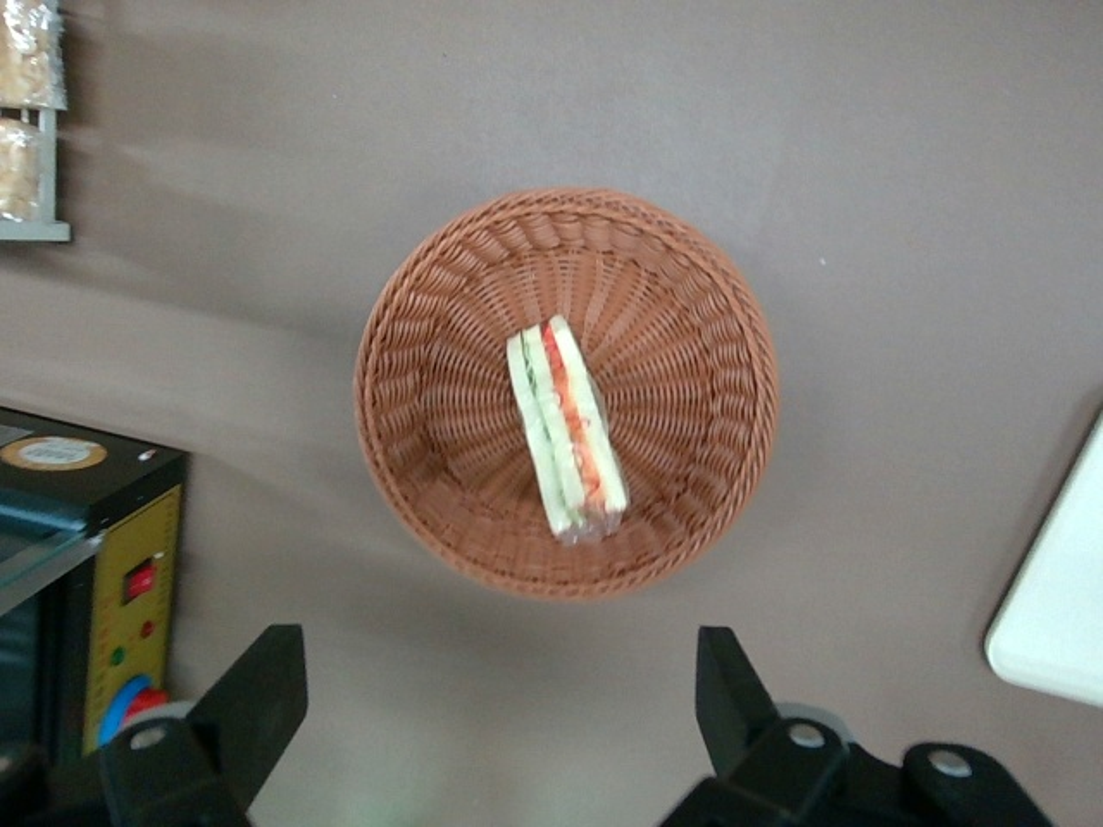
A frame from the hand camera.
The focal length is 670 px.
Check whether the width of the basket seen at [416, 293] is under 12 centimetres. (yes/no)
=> no
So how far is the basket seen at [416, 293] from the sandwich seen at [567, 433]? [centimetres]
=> 14.4 centimetres
